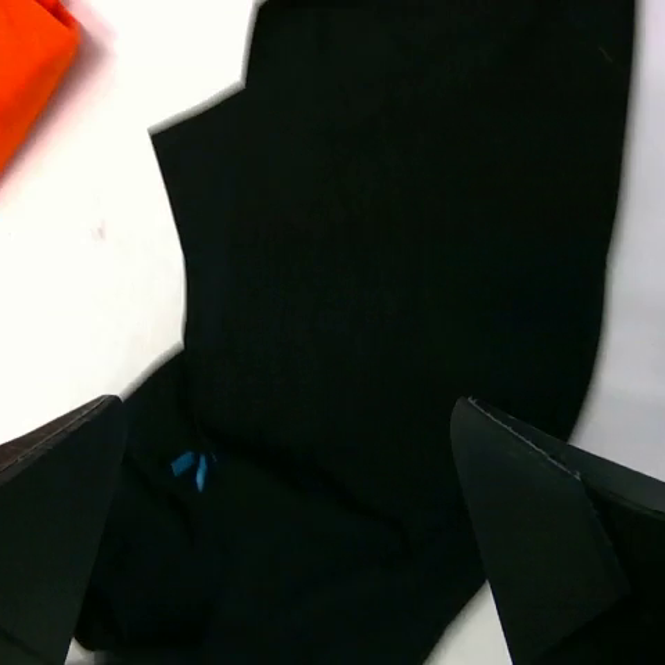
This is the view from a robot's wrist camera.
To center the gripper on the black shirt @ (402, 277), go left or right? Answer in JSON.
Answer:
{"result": "right"}
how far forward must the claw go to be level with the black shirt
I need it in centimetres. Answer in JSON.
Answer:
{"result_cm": 15.3}
